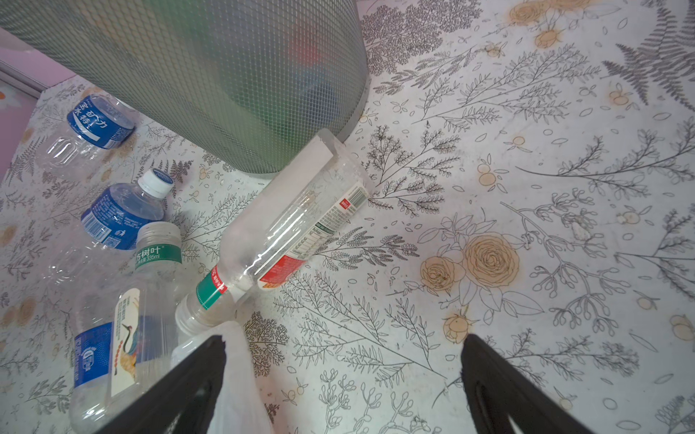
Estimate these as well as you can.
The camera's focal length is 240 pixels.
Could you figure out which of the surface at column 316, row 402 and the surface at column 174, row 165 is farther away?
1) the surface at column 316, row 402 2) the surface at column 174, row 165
2)

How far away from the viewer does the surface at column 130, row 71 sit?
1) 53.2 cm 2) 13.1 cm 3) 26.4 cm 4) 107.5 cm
2)

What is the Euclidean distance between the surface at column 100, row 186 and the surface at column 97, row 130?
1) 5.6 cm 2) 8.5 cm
2)

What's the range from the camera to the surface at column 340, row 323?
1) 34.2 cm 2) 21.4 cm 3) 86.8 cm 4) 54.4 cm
2)

